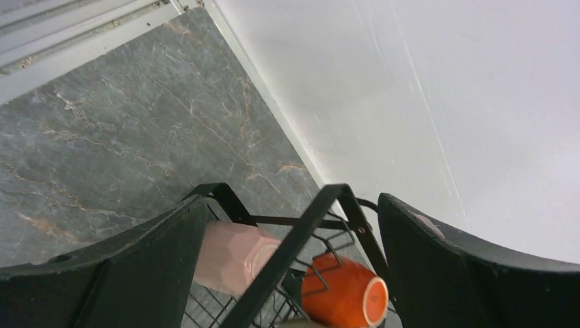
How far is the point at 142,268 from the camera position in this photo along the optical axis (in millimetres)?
86

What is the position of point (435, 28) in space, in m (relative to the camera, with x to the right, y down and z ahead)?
(0.161, -0.156, 0.335)

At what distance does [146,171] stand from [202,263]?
13.2 centimetres

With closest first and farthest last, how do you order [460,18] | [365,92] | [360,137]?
[460,18] < [365,92] < [360,137]

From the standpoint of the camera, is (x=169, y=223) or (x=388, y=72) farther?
(x=388, y=72)

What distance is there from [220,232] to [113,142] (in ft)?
0.525

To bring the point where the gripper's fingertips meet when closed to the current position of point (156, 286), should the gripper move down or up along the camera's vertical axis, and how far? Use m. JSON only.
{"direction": "down", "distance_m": 0.021}

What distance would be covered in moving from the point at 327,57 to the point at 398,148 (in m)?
0.181

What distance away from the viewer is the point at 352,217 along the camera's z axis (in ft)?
0.824

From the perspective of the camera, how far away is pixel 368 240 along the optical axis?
0.864 ft

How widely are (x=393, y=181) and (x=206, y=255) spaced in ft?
1.136

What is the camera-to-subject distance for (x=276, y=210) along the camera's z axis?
0.507 meters

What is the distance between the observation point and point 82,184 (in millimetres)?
311

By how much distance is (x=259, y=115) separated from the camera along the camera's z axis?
1.619 ft

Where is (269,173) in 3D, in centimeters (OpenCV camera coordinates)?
(-4.3, 1.4, 50.1)

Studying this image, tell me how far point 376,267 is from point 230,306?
0.752ft

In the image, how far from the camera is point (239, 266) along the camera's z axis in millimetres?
295

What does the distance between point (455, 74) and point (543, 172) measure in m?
0.179

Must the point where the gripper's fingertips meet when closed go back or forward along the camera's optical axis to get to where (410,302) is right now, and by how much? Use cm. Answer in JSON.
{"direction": "back", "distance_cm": 4.2}

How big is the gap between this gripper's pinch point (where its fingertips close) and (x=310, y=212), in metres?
0.067

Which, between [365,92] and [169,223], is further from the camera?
[365,92]

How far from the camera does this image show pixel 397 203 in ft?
0.411

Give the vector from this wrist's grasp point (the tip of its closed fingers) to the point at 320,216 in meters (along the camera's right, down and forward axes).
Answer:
(0.020, 0.018, 0.062)

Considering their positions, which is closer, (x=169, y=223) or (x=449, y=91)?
(x=169, y=223)

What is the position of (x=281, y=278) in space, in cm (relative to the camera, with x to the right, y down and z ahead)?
(-0.8, 6.9, 18.0)

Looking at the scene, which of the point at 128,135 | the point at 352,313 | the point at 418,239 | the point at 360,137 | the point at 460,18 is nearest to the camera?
the point at 418,239

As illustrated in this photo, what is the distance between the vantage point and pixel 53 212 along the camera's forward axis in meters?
0.292
